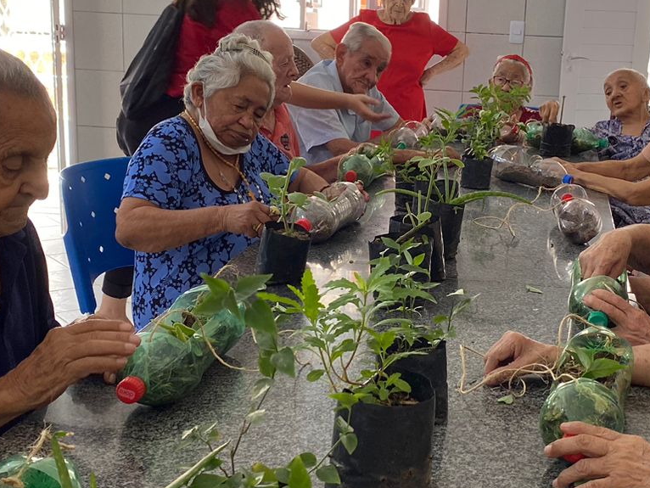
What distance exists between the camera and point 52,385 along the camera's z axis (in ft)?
4.50

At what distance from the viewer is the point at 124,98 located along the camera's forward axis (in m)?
3.51

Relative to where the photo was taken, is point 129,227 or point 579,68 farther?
point 579,68

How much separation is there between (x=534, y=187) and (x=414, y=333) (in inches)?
88.3

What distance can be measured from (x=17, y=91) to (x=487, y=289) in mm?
1020

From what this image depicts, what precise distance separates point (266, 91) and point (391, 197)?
0.76m

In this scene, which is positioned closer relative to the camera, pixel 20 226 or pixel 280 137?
pixel 20 226

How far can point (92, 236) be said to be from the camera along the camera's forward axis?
2.77 metres

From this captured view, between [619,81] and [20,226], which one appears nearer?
[20,226]

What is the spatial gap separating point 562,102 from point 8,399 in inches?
202

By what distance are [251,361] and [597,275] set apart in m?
0.78

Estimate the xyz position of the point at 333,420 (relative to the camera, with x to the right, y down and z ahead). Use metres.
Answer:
(0.01, 0.24, 1.30)

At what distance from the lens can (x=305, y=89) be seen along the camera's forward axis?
12.1 ft

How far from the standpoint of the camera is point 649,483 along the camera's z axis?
3.56ft

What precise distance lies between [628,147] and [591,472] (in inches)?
126

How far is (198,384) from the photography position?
1452mm

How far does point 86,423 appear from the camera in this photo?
4.40 feet

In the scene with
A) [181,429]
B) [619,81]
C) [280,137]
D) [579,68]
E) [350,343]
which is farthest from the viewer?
[579,68]

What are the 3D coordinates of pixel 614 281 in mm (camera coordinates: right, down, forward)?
(557, 71, 1776)

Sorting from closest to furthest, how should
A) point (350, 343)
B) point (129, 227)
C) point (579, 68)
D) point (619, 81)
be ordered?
point (350, 343)
point (129, 227)
point (619, 81)
point (579, 68)

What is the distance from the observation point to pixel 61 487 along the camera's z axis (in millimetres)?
945

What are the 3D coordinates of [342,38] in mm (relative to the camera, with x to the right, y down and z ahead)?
(83, -899, 4208)

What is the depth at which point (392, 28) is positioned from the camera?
4994mm
